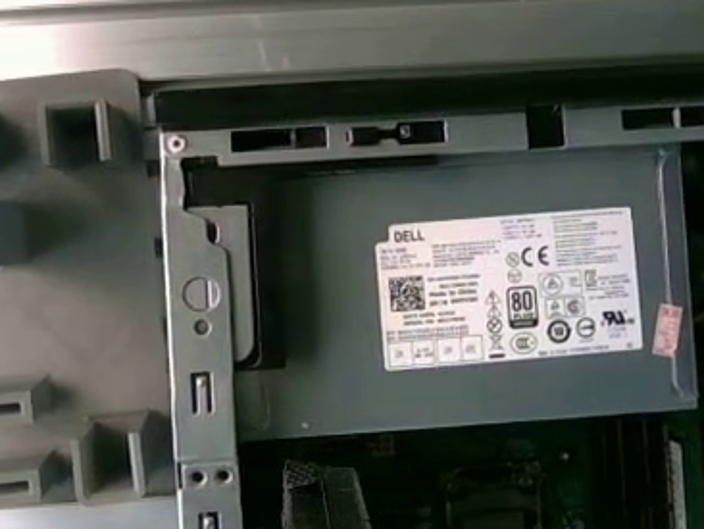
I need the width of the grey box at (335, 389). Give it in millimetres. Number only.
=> 77
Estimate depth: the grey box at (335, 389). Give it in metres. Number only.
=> 0.22
